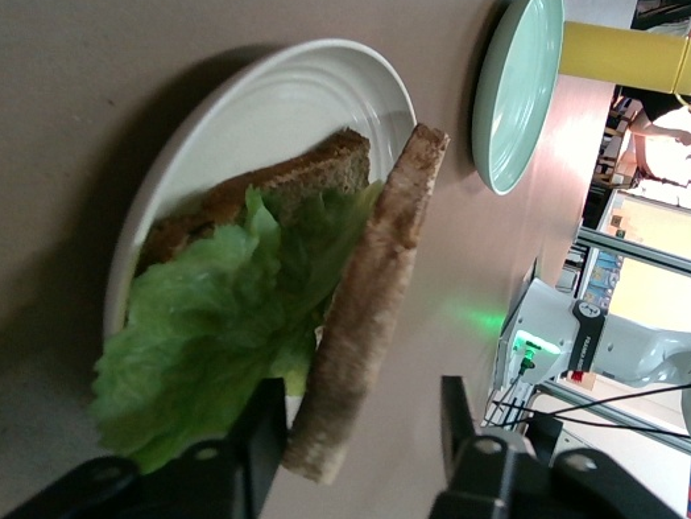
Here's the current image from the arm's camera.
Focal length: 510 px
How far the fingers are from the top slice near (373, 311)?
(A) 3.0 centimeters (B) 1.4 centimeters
A
